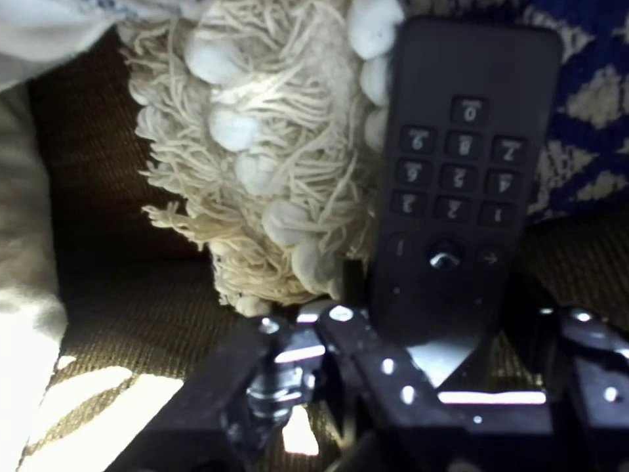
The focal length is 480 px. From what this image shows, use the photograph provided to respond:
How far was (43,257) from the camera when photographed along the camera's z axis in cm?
24.0

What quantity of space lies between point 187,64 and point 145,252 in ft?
0.587

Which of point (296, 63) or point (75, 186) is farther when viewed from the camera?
point (75, 186)

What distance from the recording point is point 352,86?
0.496 feet

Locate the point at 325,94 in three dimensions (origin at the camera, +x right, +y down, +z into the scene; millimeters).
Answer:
(4, -45, 153)

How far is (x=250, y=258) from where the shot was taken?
7.74 inches

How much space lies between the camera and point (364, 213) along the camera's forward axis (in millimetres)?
172

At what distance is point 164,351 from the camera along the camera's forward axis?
9.18 inches

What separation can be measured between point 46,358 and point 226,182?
120 mm

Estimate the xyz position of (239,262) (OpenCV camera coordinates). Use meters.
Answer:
(-0.030, 0.011, 0.197)

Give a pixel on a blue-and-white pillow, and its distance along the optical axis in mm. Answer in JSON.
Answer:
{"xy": [605, 98], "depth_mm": 146}

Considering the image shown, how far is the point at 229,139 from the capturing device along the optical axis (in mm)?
163

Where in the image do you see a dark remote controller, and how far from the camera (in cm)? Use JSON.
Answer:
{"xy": [465, 176], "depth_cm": 13.3}

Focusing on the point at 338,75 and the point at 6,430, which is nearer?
the point at 338,75

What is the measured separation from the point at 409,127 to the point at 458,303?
56 millimetres

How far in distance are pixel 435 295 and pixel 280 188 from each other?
2.56 inches

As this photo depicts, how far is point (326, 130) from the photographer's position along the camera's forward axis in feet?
0.519

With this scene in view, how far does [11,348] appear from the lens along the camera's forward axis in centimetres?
21.1

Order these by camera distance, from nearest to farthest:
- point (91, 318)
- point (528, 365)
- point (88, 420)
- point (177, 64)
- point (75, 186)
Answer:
point (528, 365)
point (177, 64)
point (88, 420)
point (91, 318)
point (75, 186)
